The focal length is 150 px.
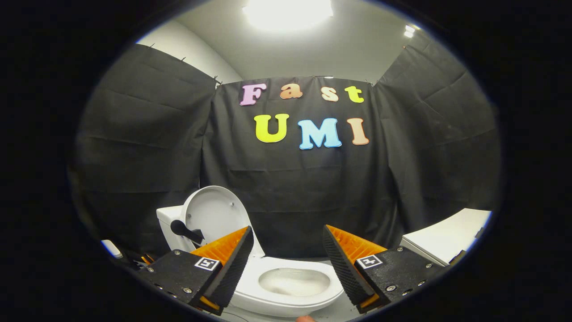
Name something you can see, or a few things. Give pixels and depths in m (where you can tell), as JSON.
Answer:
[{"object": "wall", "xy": [143, 147]}, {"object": "raised toilet lid", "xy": [214, 214], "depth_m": 0.456}]

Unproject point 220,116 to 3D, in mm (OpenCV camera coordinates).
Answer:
(-704, -590, 1284)

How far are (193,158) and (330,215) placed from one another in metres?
1.299

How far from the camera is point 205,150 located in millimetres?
1185

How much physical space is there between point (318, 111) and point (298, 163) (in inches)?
25.90

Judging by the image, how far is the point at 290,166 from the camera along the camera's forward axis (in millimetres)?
1215

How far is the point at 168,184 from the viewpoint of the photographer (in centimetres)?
82.3

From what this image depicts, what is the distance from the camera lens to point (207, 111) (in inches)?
50.07

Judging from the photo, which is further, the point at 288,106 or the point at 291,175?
the point at 288,106

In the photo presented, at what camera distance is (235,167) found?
47.01 inches

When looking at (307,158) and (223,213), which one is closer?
(223,213)

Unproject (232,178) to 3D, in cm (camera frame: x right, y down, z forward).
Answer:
(-49.7, 11.5, 117.6)

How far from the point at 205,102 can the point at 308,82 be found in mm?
1211

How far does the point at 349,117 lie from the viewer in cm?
129.9

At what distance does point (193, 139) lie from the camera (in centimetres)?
110.1

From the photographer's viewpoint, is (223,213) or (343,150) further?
(343,150)

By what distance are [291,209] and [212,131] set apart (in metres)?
1.099

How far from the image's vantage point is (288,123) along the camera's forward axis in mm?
1331
